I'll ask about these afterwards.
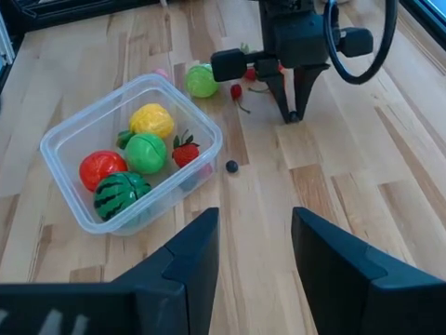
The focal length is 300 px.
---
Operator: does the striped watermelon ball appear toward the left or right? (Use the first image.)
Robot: left
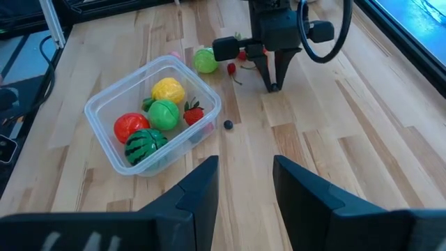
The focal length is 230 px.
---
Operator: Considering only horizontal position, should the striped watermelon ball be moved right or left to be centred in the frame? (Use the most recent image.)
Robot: right
